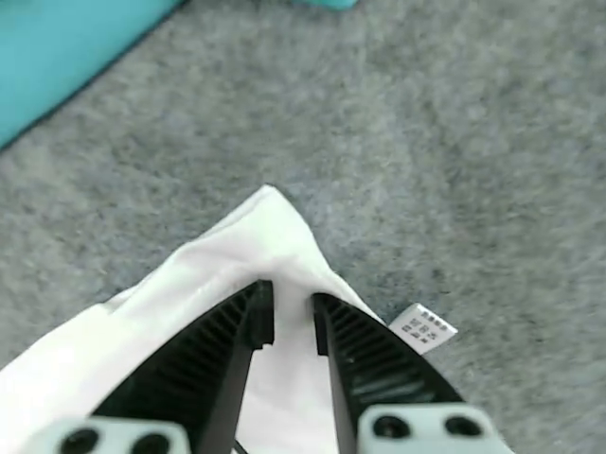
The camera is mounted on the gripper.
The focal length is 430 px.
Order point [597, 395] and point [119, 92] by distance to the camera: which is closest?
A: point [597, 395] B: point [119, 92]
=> B
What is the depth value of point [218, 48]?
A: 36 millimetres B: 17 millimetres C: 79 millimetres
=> C
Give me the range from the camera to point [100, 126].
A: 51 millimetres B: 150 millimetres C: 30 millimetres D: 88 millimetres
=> D
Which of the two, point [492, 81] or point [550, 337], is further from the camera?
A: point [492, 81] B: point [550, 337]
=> B
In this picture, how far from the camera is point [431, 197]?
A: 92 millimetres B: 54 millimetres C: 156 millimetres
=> A
